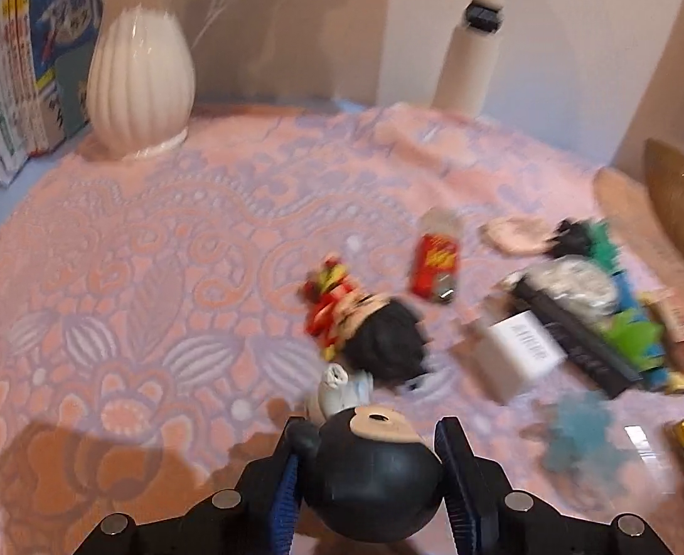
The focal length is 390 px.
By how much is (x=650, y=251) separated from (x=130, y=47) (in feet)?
1.47

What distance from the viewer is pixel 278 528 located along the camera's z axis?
0.07m

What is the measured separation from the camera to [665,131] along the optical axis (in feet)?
1.19

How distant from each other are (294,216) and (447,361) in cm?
12.4

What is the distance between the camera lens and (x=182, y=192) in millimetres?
236

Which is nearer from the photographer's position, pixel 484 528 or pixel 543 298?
pixel 484 528

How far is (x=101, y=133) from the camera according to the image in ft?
0.81

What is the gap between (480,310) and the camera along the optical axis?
189mm

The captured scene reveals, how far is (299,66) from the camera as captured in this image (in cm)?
39.4

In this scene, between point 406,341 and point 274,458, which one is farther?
point 406,341

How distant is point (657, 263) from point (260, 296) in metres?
0.32

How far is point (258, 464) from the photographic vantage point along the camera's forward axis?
0.282ft

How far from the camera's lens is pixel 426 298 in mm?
189

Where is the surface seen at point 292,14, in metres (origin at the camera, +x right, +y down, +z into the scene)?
(-0.059, -0.290, 0.348)

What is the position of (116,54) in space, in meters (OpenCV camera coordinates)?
(-0.162, -0.165, 0.208)

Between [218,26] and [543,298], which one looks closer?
[543,298]

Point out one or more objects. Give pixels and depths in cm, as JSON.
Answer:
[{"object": "white vase", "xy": [140, 79], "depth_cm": 22.4}, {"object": "lamp post", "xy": [475, 36], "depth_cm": 28.1}, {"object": "pink patterned cloth", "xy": [124, 299], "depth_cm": 16.9}]

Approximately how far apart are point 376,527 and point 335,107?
409 millimetres
